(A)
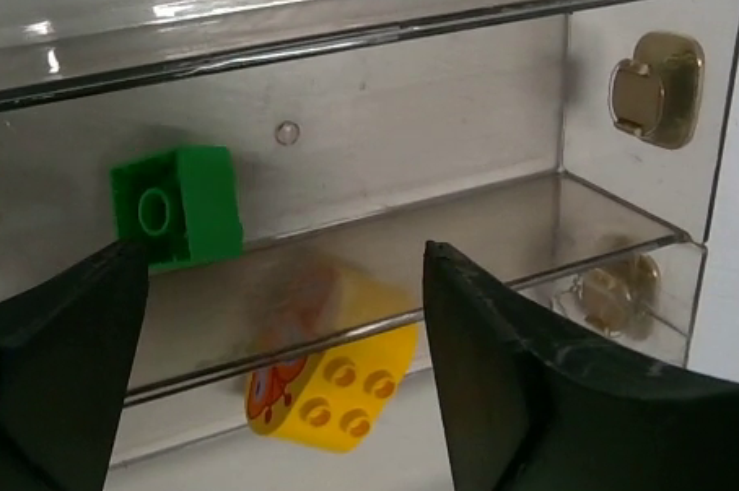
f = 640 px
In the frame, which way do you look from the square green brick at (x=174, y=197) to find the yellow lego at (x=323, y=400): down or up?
down
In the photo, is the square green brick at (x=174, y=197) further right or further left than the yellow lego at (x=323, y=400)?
left
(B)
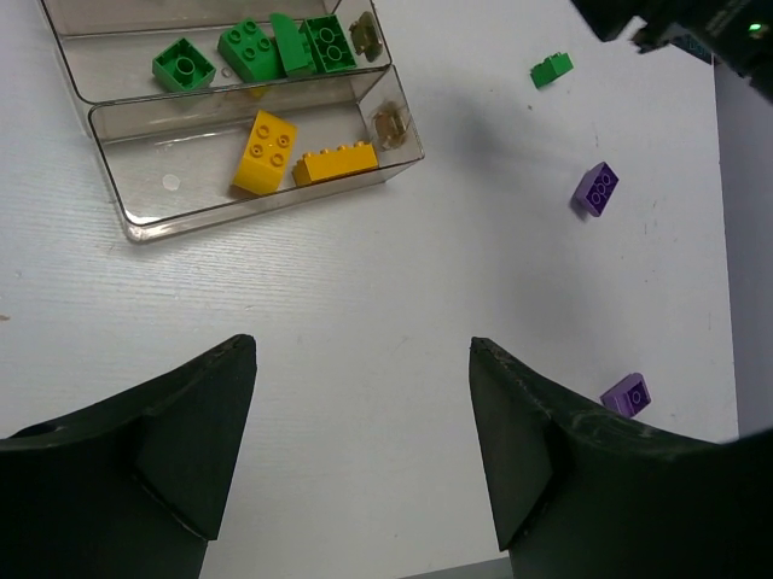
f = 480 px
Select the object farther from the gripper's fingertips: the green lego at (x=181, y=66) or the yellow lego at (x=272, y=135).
green lego
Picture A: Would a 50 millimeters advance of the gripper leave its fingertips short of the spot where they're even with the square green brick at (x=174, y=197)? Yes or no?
no
